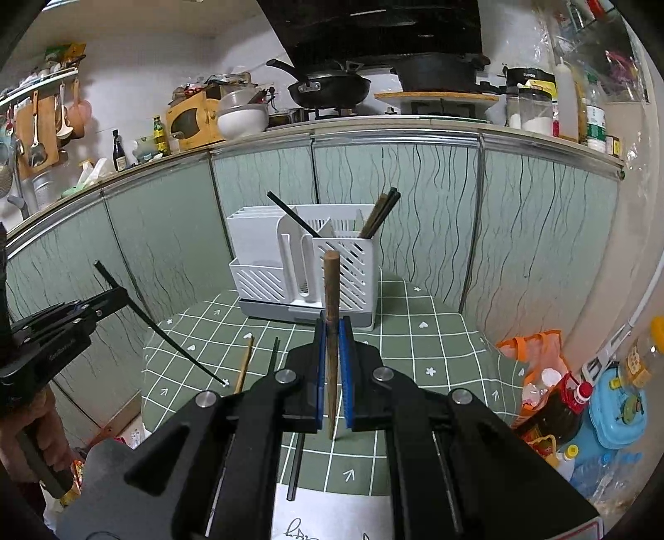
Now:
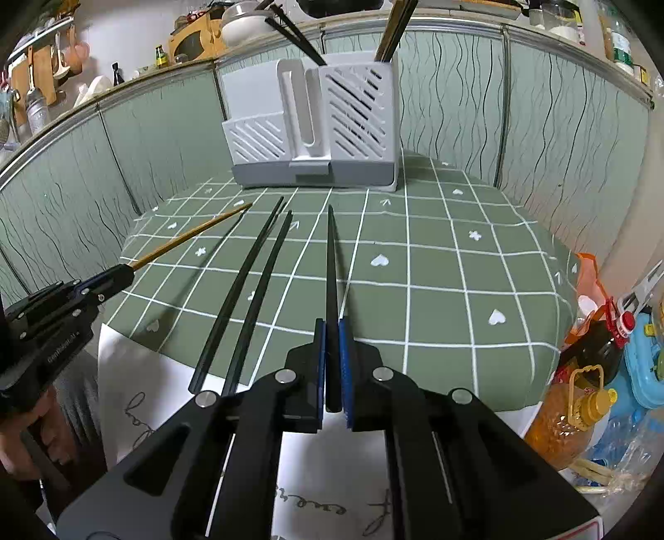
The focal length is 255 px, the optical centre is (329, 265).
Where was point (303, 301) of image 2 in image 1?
hidden
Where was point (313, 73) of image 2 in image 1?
[308, 239]
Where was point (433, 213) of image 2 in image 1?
[400, 353]
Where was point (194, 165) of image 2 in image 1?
[192, 256]
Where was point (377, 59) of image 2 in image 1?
[360, 236]
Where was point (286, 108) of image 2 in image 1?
[284, 263]
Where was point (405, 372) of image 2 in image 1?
[372, 473]
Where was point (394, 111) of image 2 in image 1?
[373, 274]
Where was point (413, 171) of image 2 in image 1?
[389, 303]
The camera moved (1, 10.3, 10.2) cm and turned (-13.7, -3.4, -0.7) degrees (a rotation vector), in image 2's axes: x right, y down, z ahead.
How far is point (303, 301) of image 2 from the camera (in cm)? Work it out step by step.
Same point in image 1: hidden, so can't triangulate
Estimated depth ≈ 19.7 cm
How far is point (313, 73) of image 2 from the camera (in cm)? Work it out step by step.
Same point in image 1: (308, 239)
Lens distortion: too large to triangulate
Estimated depth ≈ 22.9 cm
